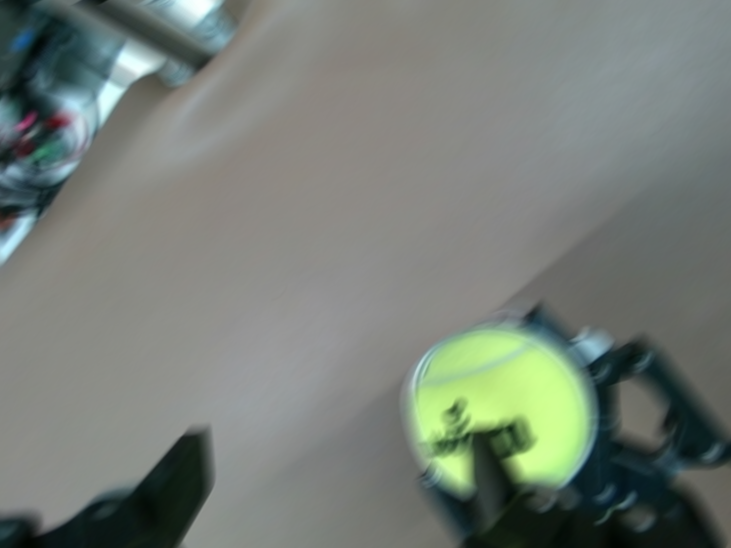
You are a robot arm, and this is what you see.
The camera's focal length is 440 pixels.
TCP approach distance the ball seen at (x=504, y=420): 0.9 in
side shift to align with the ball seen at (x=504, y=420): right by 2.7 in
